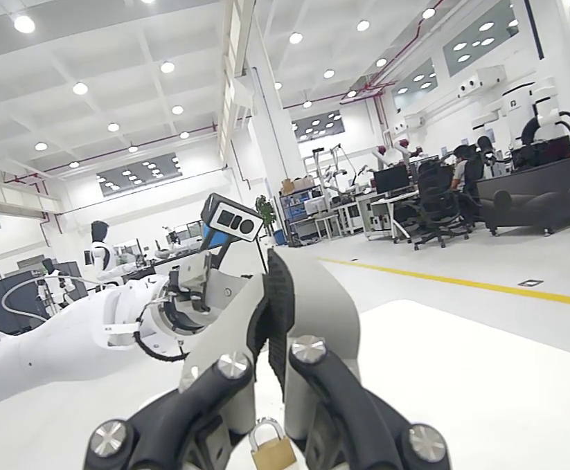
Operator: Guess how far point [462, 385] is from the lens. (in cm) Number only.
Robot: 41
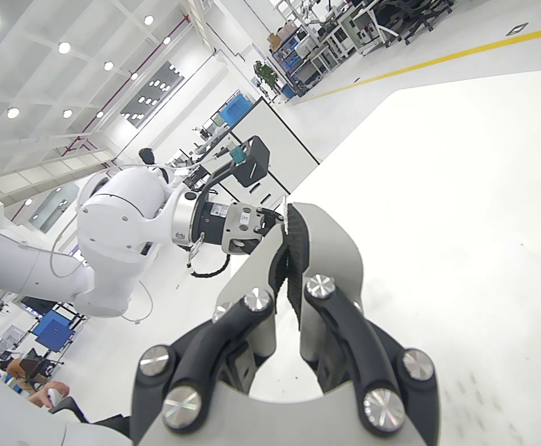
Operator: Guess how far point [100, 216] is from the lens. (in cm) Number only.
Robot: 36
